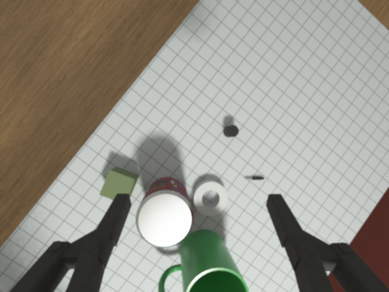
true distance the block seen at (118, 182) to the plug seen at (255, 178) = 9.4 inches
true distance the surface at (310, 186) to the surface at (30, 68) = 58.3 inches
true distance the can seen at (165, 213) to the cap seen at (231, 131) = 7.0 inches
true distance the surface at (284, 42) to the surface at (180, 155) = 11.5 inches
true distance the surface at (12, 154) to the mug seen at (204, 260) = 53.6 inches
true distance the surface at (88, 13) to the surface at (387, 16) = 78.4 inches
